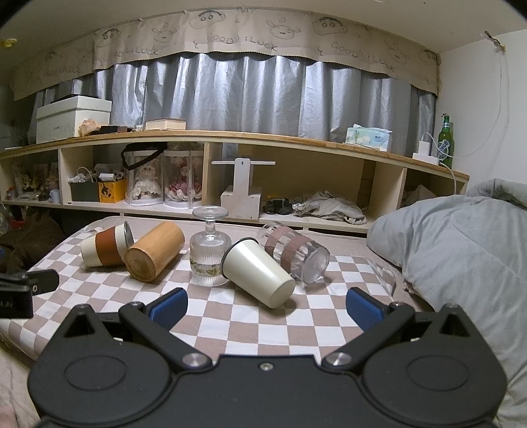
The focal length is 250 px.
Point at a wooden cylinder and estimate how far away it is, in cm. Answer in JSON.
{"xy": [149, 256], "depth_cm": 35.7}
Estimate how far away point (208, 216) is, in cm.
37.0
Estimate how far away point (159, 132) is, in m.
0.716
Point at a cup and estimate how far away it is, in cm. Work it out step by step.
Position in the image: (246, 263)
Edge pixels: (230, 247), (283, 303)
Span in pixels = √((283 - 230)² + (303 - 247)²) = 77 px
Physical span ≈ 11.9 cm
Depth = focal length · physical span / span in pixels = 250 · 11.9 / 77 = 38.6 cm
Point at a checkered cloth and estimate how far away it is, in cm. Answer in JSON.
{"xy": [224, 320], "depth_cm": 32.3}
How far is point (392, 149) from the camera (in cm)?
101.2
